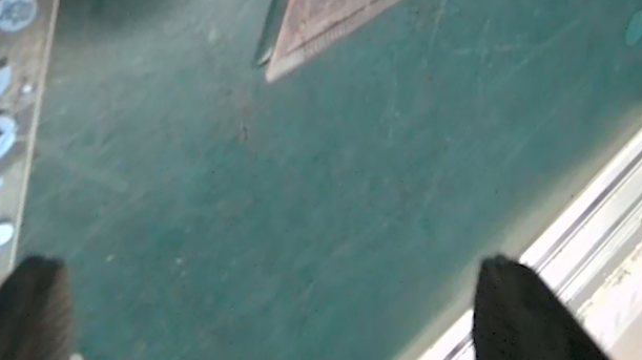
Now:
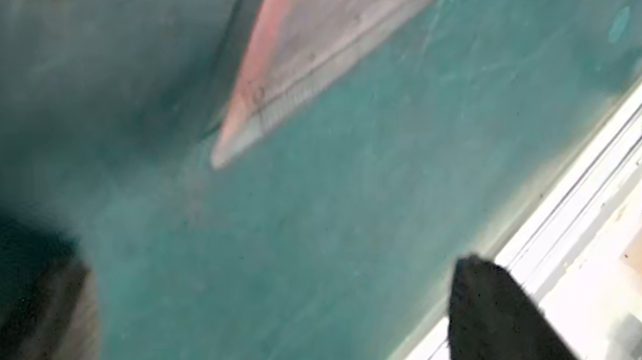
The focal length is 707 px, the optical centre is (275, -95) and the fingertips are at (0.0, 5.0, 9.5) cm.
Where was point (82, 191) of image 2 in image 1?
[159, 91]
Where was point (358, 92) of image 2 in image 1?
[379, 48]
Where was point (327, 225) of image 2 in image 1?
[356, 170]
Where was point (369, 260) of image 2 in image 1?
[396, 215]
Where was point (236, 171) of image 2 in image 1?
[276, 101]
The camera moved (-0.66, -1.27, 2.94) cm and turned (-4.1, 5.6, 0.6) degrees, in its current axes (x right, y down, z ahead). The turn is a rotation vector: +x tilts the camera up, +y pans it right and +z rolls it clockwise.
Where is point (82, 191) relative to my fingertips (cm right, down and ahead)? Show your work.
In image 1: (159, 91)
Lens distortion: small
With the camera's turn undone = (159, 91) rotated by (4.1, -5.6, -0.6) degrees = (91, 43)
Parallax in y = 43 - 191 = -148 px
Pixels from centre = 43 - (-95) = 138 px
Depth = (focal length * move down - pixels from centre * move ahead) / parallax = (707 * (-1.27) - 138 * 2.94) / (-148) = (-897.89 - 405.72) / (-148) = -1303.61 / (-148) = 8.8 cm
Right of the camera ~ -2.4 cm
Down from the camera ~ 3.3 cm
From the fingertips = (right, down, depth) - fingertips = (-2.4, 3.3, 8.8) - (0.0, 5.0, 9.5) = (-2.4, -1.7, -0.7) cm
Would closing now pinch that exact spot? no
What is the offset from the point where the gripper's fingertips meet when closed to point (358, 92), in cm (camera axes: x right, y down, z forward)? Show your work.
In image 1: (379, 48)
Lens distortion: small
With the camera's turn undone = (379, 48) rotated by (4.1, -5.6, -0.6) degrees = (310, -6)
Parallax in y = -6 - 92 = -98 px
Pixels from centre = -6 - (-95) = 89 px
Depth = (focal length * move down - pixels from centre * move ahead) / parallax = (707 * (-1.27) - 89 * 2.94) / (-98) = (-897.89 - 261.66) / (-98) = -1159.55 / (-98) = 11.8 cm
Right of the camera ~ 1.4 cm
Down from the camera ~ 2.9 cm
From the fingertips = (right, down, depth) - fingertips = (1.4, 2.9, 11.8) - (0.0, 5.0, 9.5) = (1.4, -2.1, 2.3) cm
Would closing now pinch that exact spot? no
